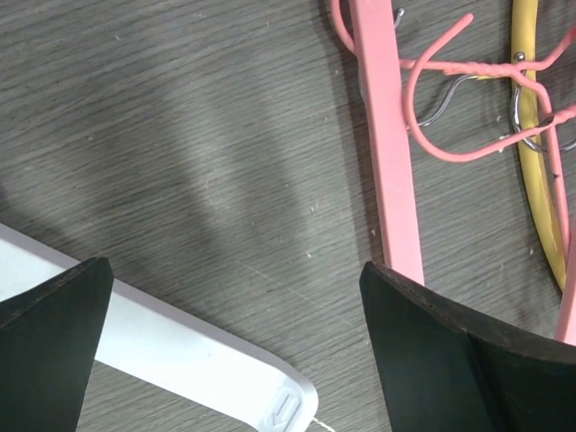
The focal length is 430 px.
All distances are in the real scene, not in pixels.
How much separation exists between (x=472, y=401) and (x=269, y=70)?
0.153m

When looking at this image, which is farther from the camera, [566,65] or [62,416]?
[566,65]

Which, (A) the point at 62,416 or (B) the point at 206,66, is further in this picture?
(B) the point at 206,66

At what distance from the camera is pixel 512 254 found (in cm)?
24.5

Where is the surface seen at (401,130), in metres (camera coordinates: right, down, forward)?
(0.049, -0.037, 0.194)

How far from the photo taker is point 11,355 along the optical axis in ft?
0.265

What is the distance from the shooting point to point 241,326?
20.6cm

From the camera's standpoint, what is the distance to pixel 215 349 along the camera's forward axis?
18.3cm

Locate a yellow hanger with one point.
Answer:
(532, 163)

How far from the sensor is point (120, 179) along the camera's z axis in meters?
0.179

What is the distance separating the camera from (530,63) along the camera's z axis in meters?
0.208

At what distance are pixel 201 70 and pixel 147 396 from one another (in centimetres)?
15.2

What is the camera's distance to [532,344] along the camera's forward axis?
0.080m

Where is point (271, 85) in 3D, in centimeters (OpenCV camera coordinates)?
(-0.8, -5.8, 19.2)

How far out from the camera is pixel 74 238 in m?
0.177

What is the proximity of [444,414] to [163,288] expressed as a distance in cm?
13.4

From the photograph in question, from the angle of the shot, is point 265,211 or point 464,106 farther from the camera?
point 464,106
